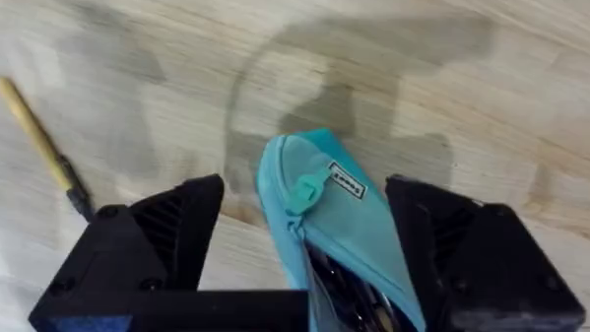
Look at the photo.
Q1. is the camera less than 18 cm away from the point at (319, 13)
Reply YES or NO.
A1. NO

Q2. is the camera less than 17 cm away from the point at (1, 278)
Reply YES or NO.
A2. NO

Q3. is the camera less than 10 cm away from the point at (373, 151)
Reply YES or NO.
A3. NO

